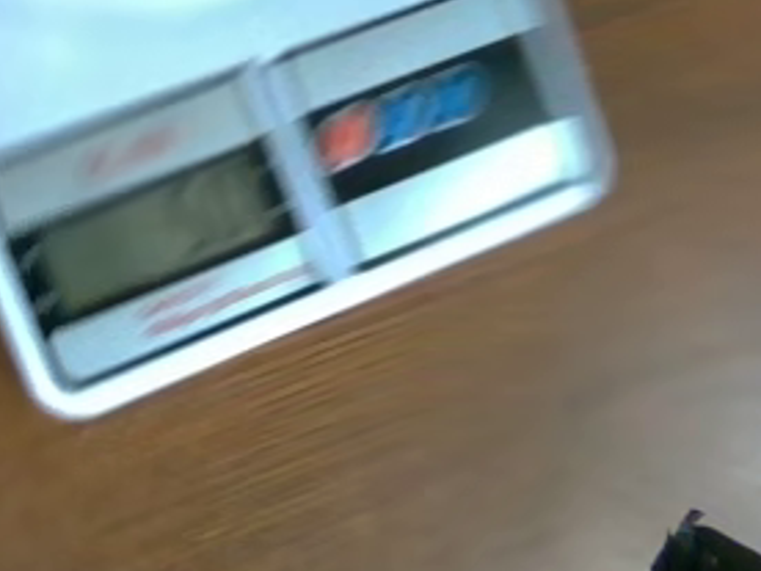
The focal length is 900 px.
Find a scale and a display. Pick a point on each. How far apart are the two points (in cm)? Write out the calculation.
Scale: at (257, 114), depth ≈ 21.4 cm
Display: at (147, 238), depth ≈ 20.8 cm
Offset across the image ≈ 3.9 cm
Depth offset = 21.4 − 20.8 = 0.6 cm
Distance = √(offset across the image² + depth offset²) = √(3.9² + 0.6²) = 3.9 cm
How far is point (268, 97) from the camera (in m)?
0.214
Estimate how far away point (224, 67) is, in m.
0.212
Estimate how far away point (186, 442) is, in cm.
22.1
